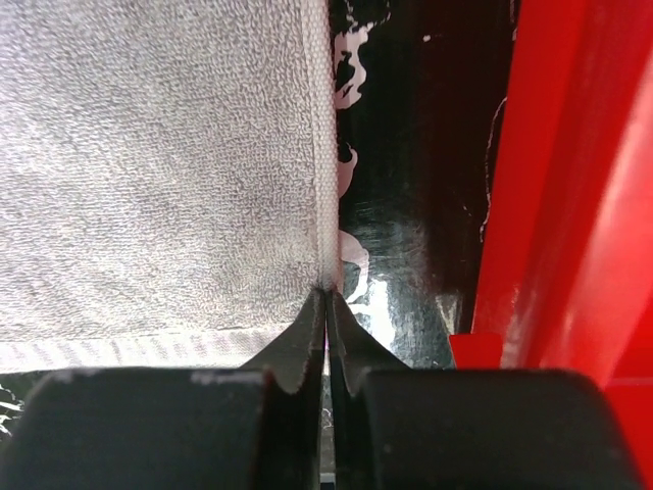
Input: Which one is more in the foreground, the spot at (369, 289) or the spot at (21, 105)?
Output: spot at (21, 105)
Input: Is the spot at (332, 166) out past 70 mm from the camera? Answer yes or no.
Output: yes
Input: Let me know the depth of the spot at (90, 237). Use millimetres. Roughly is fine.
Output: 138
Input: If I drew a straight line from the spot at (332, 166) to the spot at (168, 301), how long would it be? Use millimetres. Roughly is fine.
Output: 85
